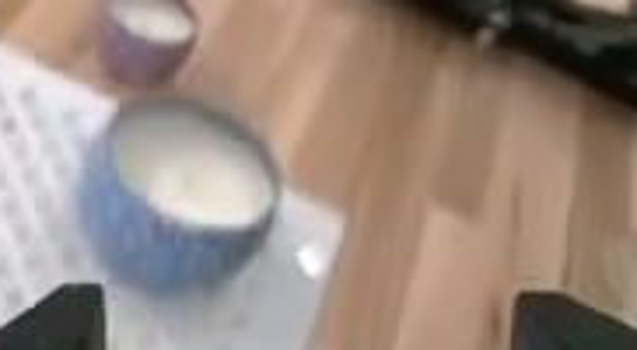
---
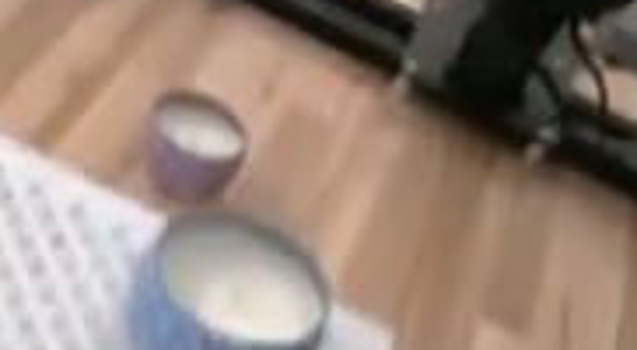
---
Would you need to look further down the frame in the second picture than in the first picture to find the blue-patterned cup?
yes
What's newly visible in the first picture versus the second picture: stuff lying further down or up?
down
